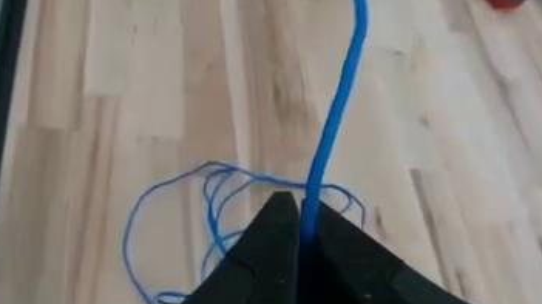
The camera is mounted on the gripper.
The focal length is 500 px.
Of the point at (184, 88) and the point at (252, 227), nearest the camera position is the point at (252, 227).
The point at (252, 227) lies at a distance from the point at (292, 136) of about 380mm.
Going straight from the point at (184, 88) to the point at (158, 125) covers 48mm.
A straight line from the point at (124, 235) to the point at (65, 82) would be 142mm long.
Seen from the camera, the point at (124, 235) lies at a depth of 366mm.
